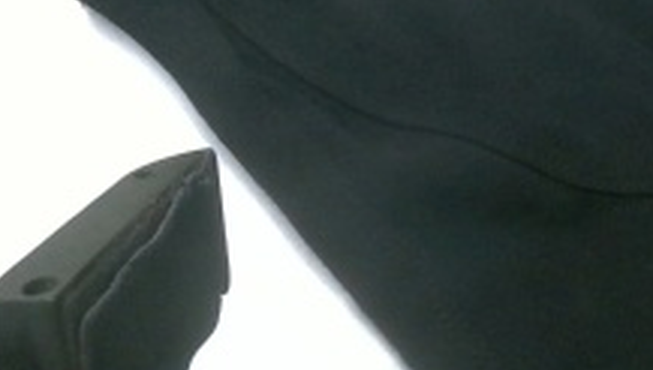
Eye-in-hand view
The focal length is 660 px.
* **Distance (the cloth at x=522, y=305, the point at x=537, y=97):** 2 inches
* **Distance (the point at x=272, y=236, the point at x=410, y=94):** 2 inches
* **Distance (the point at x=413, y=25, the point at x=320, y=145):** 2 inches
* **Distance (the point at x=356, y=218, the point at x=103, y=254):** 3 inches
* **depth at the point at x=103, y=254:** 3 inches
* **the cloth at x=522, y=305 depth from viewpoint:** 5 inches
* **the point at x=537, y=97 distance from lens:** 6 inches
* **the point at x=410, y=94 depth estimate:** 7 inches
